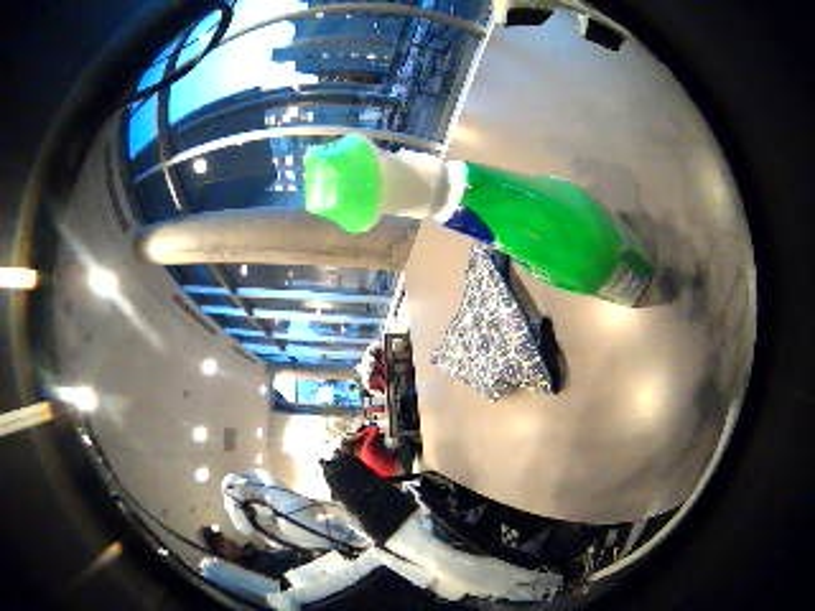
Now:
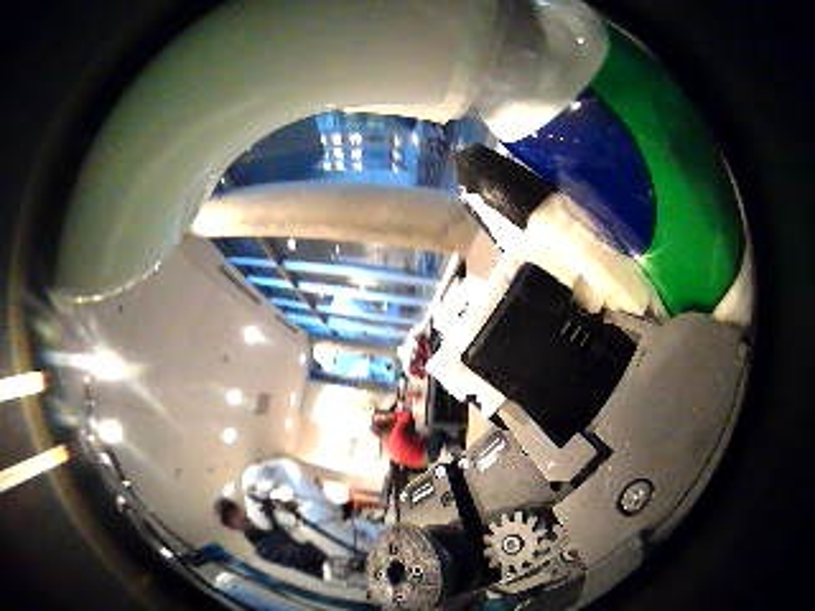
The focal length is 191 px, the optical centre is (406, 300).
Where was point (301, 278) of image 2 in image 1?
[256, 305]
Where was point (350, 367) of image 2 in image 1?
[313, 395]
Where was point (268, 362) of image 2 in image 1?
[229, 396]
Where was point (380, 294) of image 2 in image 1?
[336, 315]
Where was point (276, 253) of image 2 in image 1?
[229, 280]
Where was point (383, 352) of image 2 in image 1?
[344, 375]
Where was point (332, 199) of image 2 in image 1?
[283, 224]
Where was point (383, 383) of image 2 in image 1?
[348, 406]
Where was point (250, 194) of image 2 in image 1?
[202, 221]
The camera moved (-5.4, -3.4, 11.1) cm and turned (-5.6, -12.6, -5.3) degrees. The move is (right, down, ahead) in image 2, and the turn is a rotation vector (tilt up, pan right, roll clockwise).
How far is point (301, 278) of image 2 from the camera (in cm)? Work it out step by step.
In image 1: (256, 305)
Lens distortion: too large to triangulate
Depth ≈ 381.0 cm
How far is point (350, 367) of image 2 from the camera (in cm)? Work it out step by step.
In image 1: (313, 395)
Lens distortion: too large to triangulate
Depth ≈ 595.2 cm
